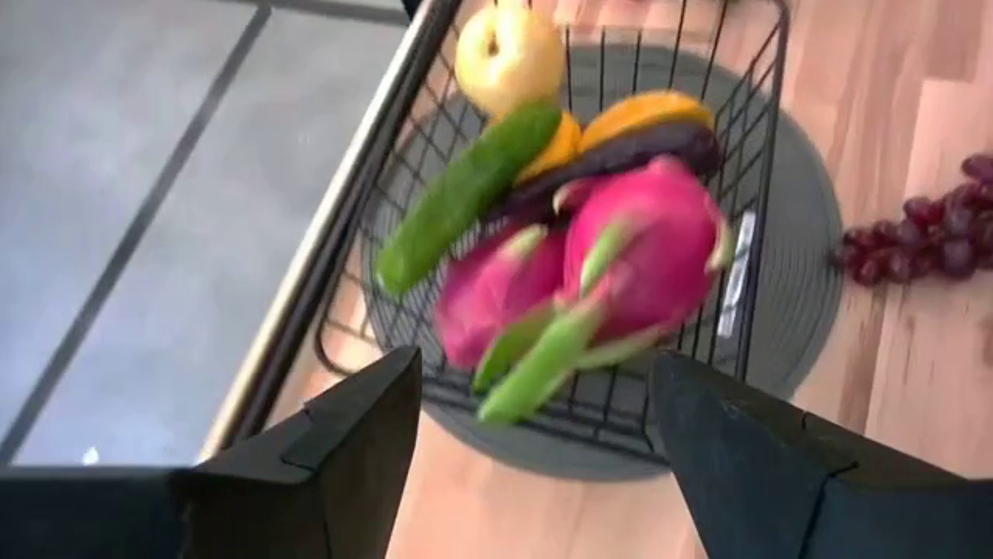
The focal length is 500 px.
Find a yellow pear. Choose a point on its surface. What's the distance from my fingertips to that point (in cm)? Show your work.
Where the fingertips would meet: pixel (546, 372), depth: about 11.0 cm
Yellow pear: pixel (508, 56), depth: about 32.2 cm
Ahead = object depth - fingertip depth = 32.2 - 11.0 = 21.2 cm
Right of the fingertips: about -0.5 cm
Down from the fingertips: about -16.5 cm
Total distance = sqrt(ahead^2 + right^2 + down^2) = sqrt(21.2^2 + (-0.5)^2 + (-16.5)^2) = 26.9 cm
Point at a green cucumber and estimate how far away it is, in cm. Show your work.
Position in the image: (458, 196)
Edges: (380, 282), (542, 104)
Span in pixels = sqrt((542 - 380)^2 + (282 - 104)^2) = 241 px
Real span: about 15.5 cm
Distance = focal length * real span / span in pixels = 500 * 15.5 / 241 = 32.2 cm
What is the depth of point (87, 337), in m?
1.588
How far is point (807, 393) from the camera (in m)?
0.331
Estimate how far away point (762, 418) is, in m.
0.073
